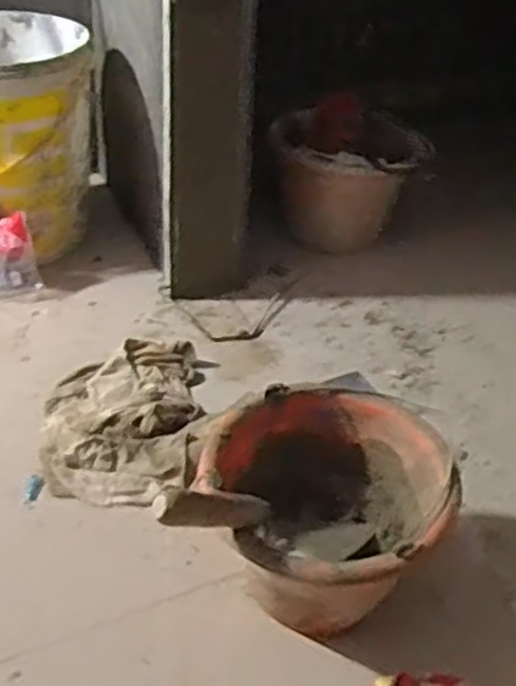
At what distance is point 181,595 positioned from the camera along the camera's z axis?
917 millimetres

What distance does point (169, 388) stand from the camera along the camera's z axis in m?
1.113

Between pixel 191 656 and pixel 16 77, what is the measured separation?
2.632 ft

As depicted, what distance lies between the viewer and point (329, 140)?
145.2 centimetres

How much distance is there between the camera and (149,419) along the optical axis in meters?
1.058

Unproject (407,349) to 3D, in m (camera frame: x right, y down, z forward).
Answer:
(0.224, 0.006, 1.224)

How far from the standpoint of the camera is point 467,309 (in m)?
1.335

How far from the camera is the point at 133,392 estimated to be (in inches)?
43.28

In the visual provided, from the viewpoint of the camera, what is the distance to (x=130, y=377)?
43.88 inches

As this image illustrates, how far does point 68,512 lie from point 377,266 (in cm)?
71.4

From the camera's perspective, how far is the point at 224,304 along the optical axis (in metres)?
1.298

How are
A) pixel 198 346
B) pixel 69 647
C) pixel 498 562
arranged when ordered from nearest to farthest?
pixel 69 647 → pixel 498 562 → pixel 198 346

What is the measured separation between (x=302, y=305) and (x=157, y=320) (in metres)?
0.237

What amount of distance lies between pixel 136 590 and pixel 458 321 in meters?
0.658

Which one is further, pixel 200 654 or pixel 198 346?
pixel 198 346

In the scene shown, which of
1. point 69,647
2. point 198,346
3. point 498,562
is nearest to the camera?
point 69,647

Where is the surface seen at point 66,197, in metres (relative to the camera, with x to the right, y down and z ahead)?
(-0.323, -0.247, 1.349)

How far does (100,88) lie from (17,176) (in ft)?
1.219

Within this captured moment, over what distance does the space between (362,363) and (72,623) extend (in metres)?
0.544

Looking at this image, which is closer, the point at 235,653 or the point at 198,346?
the point at 235,653

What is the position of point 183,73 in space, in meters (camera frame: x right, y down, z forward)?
(-0.106, -0.380, 1.096)

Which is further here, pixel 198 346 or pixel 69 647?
pixel 198 346

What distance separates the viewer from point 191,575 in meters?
0.930
